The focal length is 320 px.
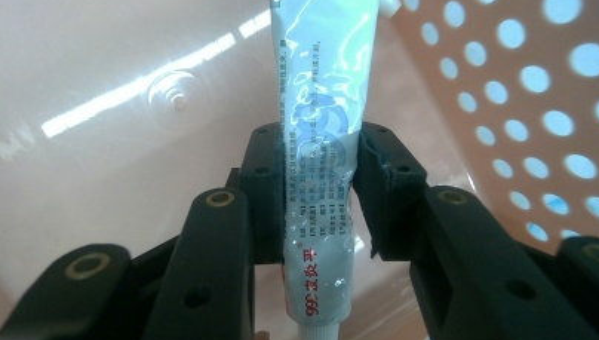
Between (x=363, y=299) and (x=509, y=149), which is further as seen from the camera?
(x=363, y=299)

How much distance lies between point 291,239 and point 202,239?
37 mm

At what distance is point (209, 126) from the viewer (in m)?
0.14

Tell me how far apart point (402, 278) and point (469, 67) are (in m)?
0.09

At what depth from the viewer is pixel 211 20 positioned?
0.14 metres

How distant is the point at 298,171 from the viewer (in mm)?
92

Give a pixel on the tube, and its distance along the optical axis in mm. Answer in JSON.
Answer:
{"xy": [319, 164], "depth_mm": 91}

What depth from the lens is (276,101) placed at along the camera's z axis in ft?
0.45

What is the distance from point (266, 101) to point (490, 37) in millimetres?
84

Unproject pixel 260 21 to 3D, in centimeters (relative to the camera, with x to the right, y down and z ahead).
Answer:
(-1.7, -6.3, 13.7)

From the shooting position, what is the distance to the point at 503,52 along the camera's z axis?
0.322 feet

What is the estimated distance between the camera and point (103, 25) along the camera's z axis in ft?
0.43

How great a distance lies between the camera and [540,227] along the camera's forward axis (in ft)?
0.41

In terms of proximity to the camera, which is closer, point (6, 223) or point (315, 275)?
point (315, 275)

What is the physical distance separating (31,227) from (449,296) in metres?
0.15

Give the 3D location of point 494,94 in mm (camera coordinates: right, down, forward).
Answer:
(67, -26, 110)

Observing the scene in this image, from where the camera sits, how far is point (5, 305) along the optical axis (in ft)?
0.42

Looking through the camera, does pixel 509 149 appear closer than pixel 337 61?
No
